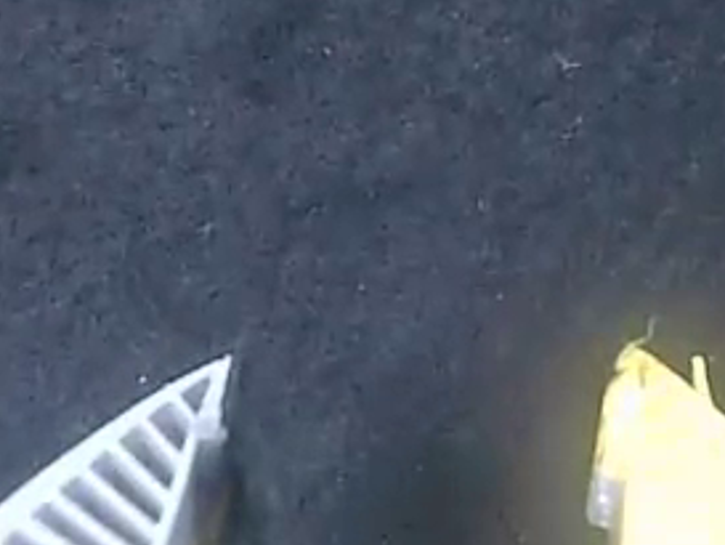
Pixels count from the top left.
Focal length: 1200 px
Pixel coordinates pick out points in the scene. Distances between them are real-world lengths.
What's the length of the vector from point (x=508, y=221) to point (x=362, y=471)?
1.7 inches.
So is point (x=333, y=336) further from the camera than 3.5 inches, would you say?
Yes.
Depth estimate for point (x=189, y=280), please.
6.8 inches.
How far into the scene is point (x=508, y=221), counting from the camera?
7.1 inches.
